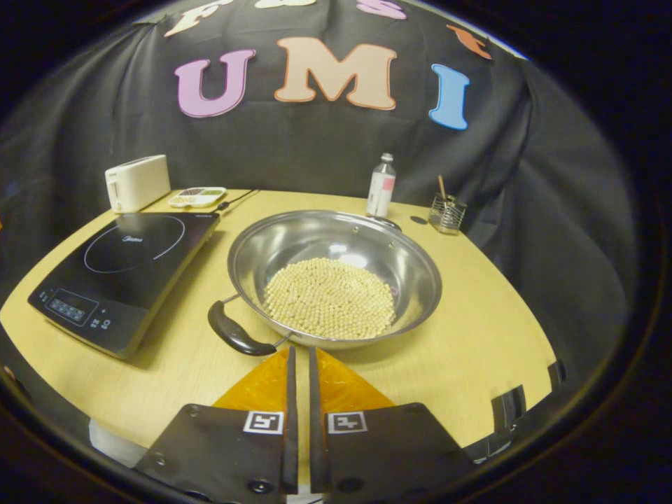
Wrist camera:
The distance of the surface at [183, 335] from the surface at [143, 372] is about 81 millimetres.
Relative to the camera, the surface at [417, 282] sits at a depth of 300 millimetres.
Between the surface at [143, 372] and the surface at [402, 121], the nearer to the camera turns out to be the surface at [143, 372].
The z-distance from the camera to the surface at [155, 358] is 167 millimetres.
In camera coordinates, the surface at [183, 335] has a depth of 210 millimetres.
The real-world distance between the surface at [337, 346] and the surface at [417, 282] is approximately 168 millimetres.
Between the surface at [337, 346] and the surface at [311, 179], the nearer to the camera turns out to be the surface at [337, 346].
